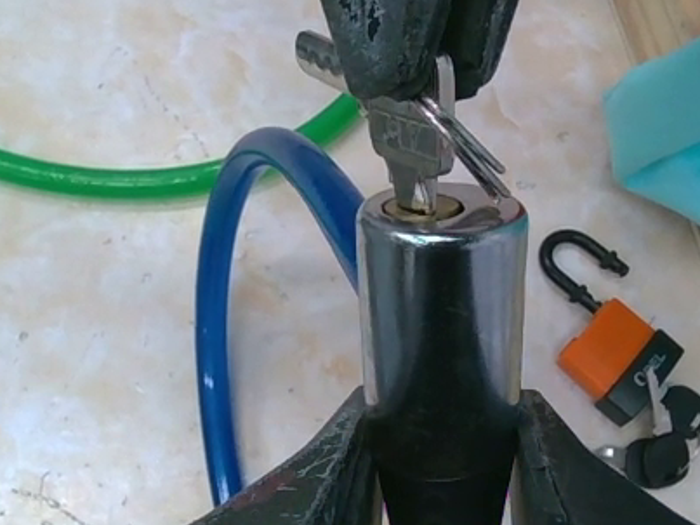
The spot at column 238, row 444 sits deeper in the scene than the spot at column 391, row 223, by 0.21m.
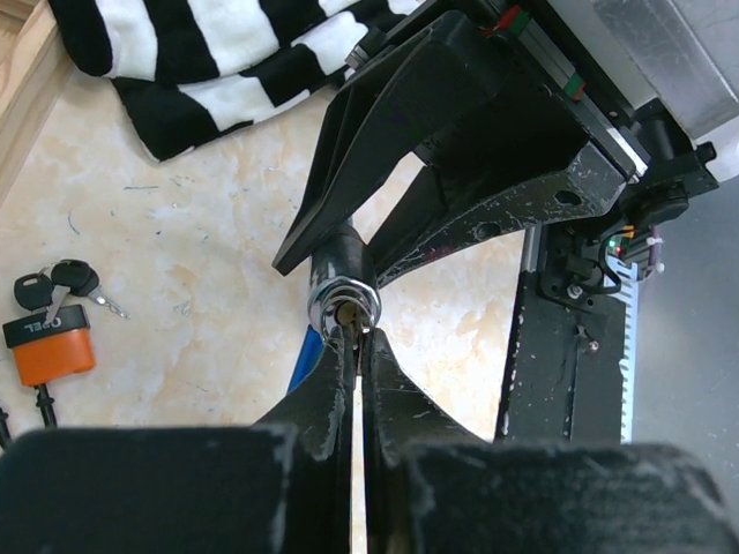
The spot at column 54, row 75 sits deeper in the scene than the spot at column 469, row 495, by 0.33m.
